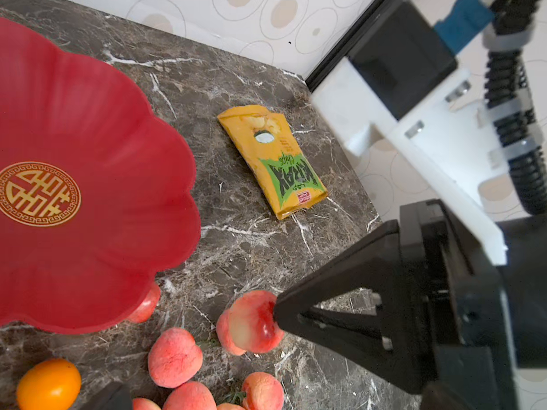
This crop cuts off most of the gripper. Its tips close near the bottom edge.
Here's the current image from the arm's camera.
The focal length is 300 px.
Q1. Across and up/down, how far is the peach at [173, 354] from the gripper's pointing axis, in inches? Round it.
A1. It's 3 in to the left and 4 in down.

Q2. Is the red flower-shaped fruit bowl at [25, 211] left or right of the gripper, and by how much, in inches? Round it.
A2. 8 in to the left or so.

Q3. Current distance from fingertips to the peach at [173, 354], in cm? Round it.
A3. About 17 cm.

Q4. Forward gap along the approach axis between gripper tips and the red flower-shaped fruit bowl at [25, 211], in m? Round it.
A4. That'd be 0.16 m.

